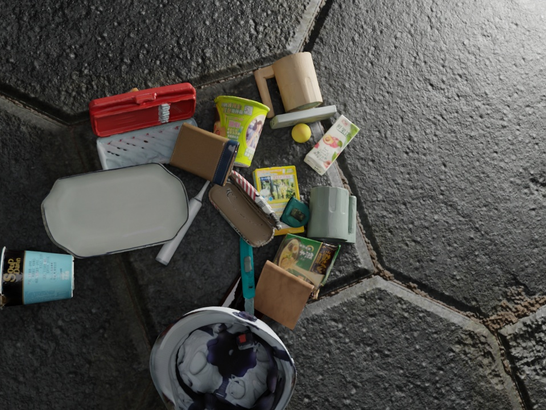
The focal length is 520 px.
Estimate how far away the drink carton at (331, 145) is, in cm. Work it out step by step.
Edges: (350, 121), (312, 168)
True span ≈ 12.9 cm
Span in the image = sqrt((350 - 312)^2 + (168 - 121)^2) = 60 px
Depth = focal length * true span / span in the image = 520 * 12.9 / 60 = 111.8 cm
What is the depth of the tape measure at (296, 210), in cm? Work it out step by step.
Edges: (303, 202), (288, 226)
True span ≈ 5.6 cm
Span in the image = sqrt((303 - 288)^2 + (226 - 202)^2) = 28 px
Depth = focal length * true span / span in the image = 520 * 5.6 / 28 = 104.0 cm
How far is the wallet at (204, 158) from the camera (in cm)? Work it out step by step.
Edges: (175, 144), (233, 165)
True span ≈ 11.7 cm
Span in the image = sqrt((233 - 175)^2 + (165 - 144)^2) = 62 px
Depth = focal length * true span / span in the image = 520 * 11.7 / 62 = 98.1 cm
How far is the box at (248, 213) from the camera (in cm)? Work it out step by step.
Edges: (215, 184), (265, 245)
True span ≈ 15.3 cm
Span in the image = sqrt((265 - 215)^2 + (245 - 184)^2) = 79 px
Depth = focal length * true span / span in the image = 520 * 15.3 / 79 = 100.7 cm
